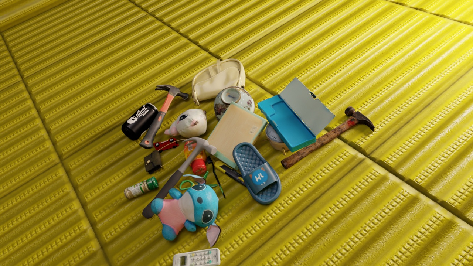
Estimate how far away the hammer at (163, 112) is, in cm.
130.6
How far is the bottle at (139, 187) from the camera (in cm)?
113.3
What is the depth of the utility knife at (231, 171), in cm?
110.4
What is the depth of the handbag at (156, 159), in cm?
119.6
